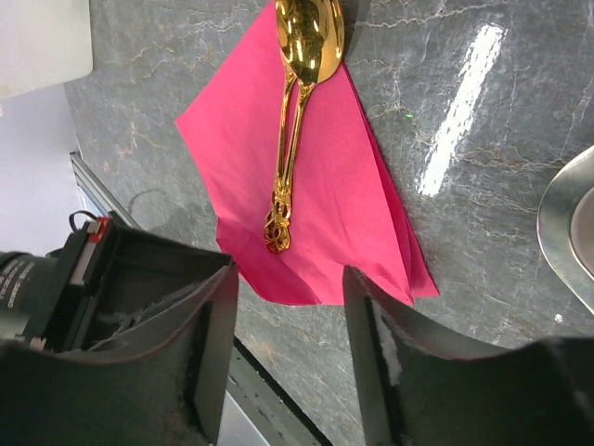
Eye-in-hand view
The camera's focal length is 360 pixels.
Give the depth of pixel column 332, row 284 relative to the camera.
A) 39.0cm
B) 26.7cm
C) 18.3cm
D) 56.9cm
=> B)
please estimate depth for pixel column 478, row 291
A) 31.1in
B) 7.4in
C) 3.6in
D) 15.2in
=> B)
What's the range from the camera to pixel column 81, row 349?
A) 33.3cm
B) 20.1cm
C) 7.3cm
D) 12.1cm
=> B)
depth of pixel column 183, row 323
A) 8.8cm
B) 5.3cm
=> A)
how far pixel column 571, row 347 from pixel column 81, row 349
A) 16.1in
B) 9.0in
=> B)
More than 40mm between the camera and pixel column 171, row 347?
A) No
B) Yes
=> B)
